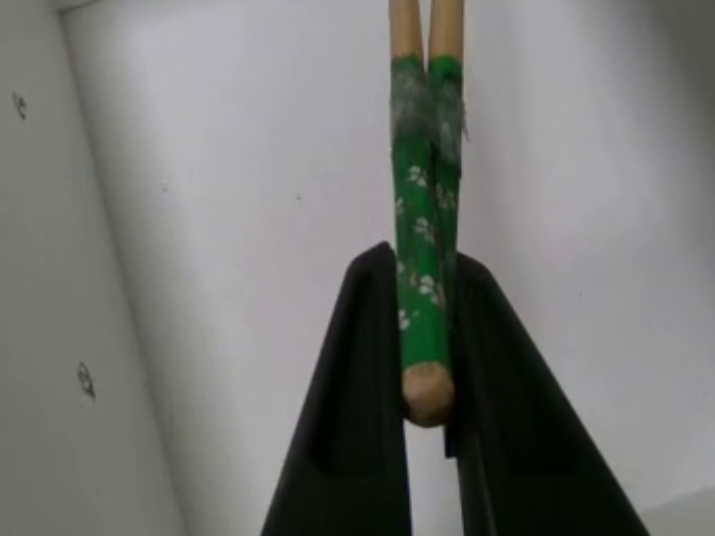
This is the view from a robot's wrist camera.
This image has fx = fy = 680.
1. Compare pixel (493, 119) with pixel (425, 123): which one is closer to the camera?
The closer one is pixel (425, 123).
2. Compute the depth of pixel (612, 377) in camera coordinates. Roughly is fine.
It's 25 cm away.
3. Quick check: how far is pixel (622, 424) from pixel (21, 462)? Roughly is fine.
Roughly 20 cm in a straight line.
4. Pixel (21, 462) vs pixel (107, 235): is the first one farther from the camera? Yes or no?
no
